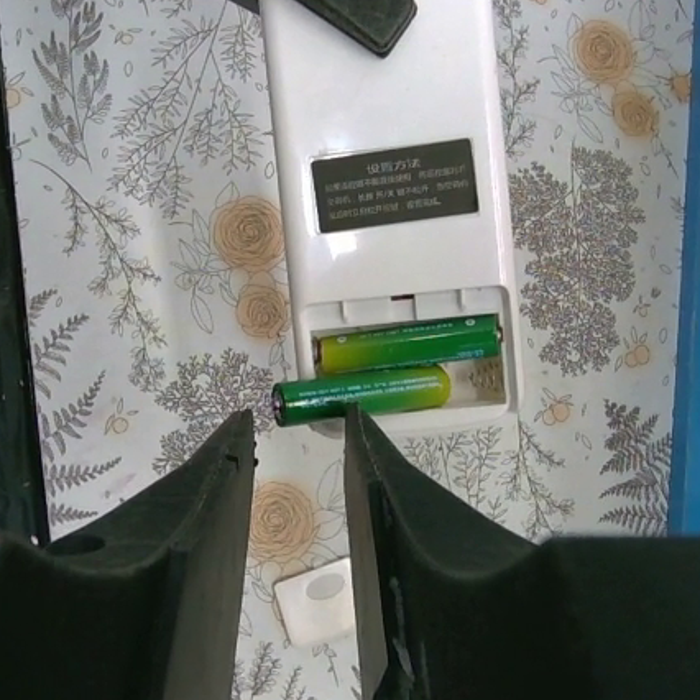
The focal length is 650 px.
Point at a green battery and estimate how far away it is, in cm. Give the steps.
Location: (393, 390)
Edge pixels: (273, 405), (449, 384)
Size in the image = √((449 − 273)² + (405 − 384)²) = 177 px
Physical size ≈ 4.2 cm
Distance = focal length × physical size / size in the image = 650 × 4.2 / 177 = 15.4 cm
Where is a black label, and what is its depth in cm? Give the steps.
Location: (426, 181)
Edge pixels: (315, 196), (473, 175)
Size in the image = √((473 − 315)² + (196 − 175)²) = 159 px
Physical size ≈ 3.6 cm
Distance = focal length × physical size / size in the image = 650 × 3.6 / 159 = 14.7 cm
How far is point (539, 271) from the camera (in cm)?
35.7
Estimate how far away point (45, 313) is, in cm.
31.6
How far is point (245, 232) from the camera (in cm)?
33.4
